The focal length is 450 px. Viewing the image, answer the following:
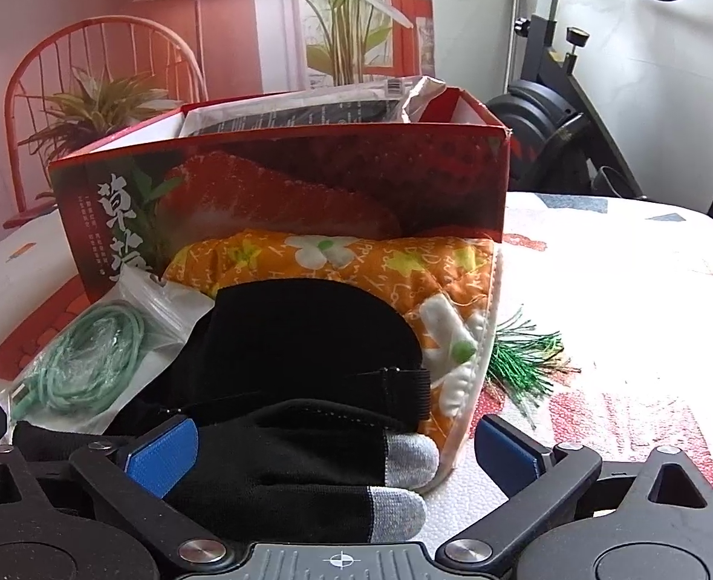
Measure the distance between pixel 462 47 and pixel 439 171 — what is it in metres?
1.256

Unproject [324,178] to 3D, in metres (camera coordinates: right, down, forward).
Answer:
(-0.018, -0.062, 0.248)

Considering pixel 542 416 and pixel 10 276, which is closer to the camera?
pixel 542 416

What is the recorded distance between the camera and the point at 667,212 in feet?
1.586

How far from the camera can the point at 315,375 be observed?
0.196 meters

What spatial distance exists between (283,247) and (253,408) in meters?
0.085

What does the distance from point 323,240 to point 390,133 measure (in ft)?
0.222

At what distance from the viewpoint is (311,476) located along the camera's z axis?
13.3cm

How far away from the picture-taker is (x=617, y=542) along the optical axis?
5.2 cm

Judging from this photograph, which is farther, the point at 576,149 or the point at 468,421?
the point at 576,149

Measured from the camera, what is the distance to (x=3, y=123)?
631mm

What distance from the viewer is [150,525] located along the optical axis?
0.058 meters

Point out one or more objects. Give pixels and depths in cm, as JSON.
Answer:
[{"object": "exercise bike", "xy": [577, 109], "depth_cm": 88.6}, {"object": "red strawberry-print box", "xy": [297, 180], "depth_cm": 25.0}, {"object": "orange flowered cloth", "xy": [358, 265], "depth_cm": 22.2}, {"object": "white cloth", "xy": [660, 344], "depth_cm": 25.9}, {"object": "black cap", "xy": [297, 338], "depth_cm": 20.3}]

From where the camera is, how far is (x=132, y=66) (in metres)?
0.700

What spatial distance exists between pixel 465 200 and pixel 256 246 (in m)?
0.117

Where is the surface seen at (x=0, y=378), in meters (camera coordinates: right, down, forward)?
(-0.270, 0.064, 0.259)

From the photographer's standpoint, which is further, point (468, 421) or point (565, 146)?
point (565, 146)

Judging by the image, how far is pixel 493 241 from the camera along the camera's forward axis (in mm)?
237
